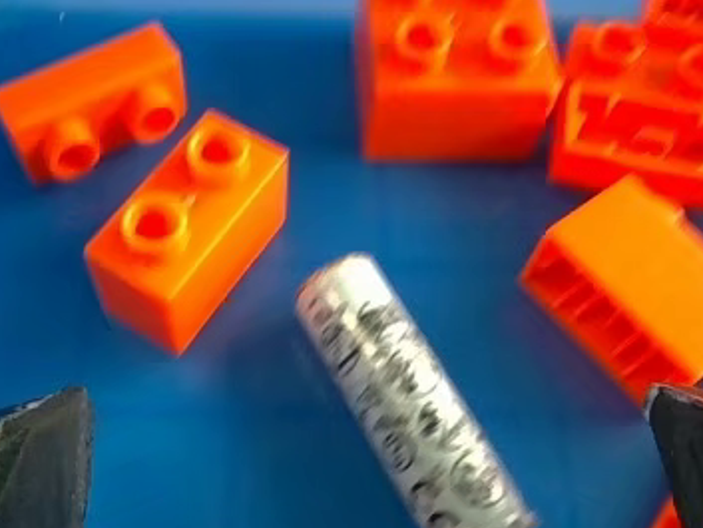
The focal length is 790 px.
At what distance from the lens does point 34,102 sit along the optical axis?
5.89 inches

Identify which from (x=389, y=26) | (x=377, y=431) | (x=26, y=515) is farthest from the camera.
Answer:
(x=389, y=26)

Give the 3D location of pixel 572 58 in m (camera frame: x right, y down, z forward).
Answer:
(0.046, -0.042, 0.172)

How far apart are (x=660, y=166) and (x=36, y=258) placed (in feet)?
0.408

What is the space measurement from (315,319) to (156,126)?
0.057m

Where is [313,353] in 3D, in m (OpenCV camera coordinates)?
(-0.007, 0.017, 0.147)

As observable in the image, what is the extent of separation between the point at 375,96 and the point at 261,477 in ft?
0.252

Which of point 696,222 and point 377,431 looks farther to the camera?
point 696,222

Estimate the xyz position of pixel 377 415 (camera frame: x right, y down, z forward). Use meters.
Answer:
(0.004, 0.025, 0.129)

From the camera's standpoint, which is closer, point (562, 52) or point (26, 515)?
point (26, 515)

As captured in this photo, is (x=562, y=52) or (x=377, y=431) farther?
(x=562, y=52)

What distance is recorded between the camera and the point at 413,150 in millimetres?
169

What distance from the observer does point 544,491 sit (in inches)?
5.43

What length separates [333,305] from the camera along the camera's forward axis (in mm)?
137

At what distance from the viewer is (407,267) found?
158mm

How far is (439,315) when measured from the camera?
0.154 m

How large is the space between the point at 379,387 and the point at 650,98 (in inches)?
3.27

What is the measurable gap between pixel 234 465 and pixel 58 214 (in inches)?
2.49

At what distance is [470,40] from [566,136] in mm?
27

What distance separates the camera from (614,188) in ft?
0.497

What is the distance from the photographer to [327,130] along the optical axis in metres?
0.173

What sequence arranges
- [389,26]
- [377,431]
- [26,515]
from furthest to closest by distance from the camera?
1. [389,26]
2. [377,431]
3. [26,515]

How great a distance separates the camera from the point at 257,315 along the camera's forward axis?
0.150 m
